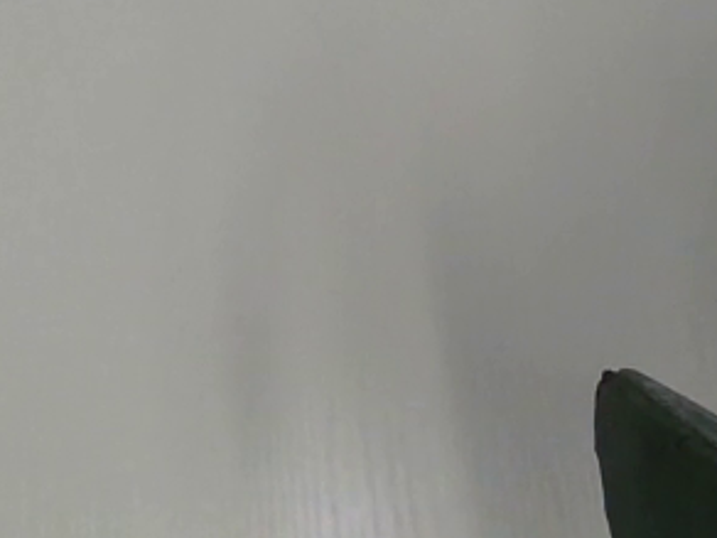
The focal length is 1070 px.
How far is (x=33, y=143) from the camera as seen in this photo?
30.8cm

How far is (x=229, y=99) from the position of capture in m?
0.272

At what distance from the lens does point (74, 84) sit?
301mm

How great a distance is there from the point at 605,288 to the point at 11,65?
0.196 metres

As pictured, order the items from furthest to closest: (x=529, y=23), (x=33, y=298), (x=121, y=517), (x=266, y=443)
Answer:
1. (x=33, y=298)
2. (x=121, y=517)
3. (x=266, y=443)
4. (x=529, y=23)

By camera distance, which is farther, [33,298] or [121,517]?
[33,298]

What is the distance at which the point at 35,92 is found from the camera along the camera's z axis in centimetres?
31.0

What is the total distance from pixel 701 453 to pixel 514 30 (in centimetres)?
14.0

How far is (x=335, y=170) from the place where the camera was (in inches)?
9.98

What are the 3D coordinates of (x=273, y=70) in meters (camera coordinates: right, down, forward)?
(-0.022, -0.050, 0.265)

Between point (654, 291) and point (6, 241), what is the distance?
0.190 metres

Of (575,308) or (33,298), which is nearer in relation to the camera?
(575,308)

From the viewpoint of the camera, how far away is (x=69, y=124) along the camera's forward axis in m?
0.301

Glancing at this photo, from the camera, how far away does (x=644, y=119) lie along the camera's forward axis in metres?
0.217

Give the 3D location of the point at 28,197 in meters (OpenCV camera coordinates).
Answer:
(-0.098, -0.021, 0.307)

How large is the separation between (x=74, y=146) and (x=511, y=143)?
0.133m

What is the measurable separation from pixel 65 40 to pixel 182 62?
4.8 centimetres

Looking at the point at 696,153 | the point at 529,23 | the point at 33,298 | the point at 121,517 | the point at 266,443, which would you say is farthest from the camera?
the point at 33,298

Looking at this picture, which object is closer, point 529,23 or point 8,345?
point 529,23

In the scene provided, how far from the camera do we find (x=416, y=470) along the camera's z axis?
0.769 feet

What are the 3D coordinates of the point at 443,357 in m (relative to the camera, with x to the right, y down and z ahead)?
(0.018, 0.019, 0.234)

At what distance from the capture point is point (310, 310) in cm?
25.3

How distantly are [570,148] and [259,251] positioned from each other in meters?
0.082
